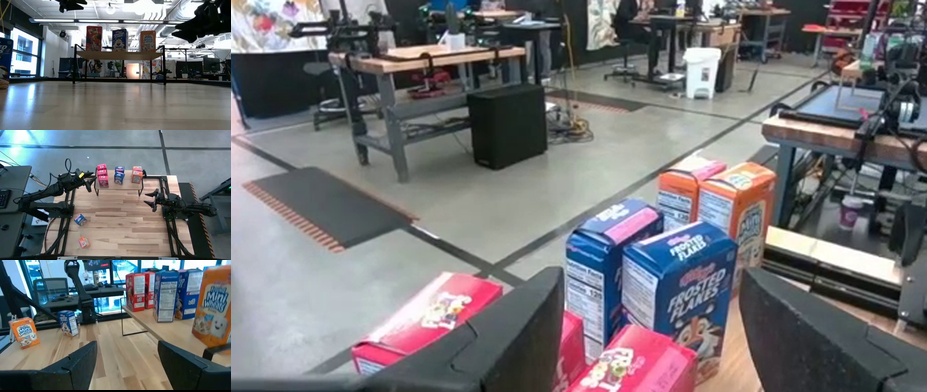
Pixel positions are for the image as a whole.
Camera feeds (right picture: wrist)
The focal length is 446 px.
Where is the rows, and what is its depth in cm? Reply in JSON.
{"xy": [650, 290], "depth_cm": 28.6}
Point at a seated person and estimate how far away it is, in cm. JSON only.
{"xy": [636, 3], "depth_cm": 588.4}
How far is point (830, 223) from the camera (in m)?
2.355
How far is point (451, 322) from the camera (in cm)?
22.7
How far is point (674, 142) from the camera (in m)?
4.243
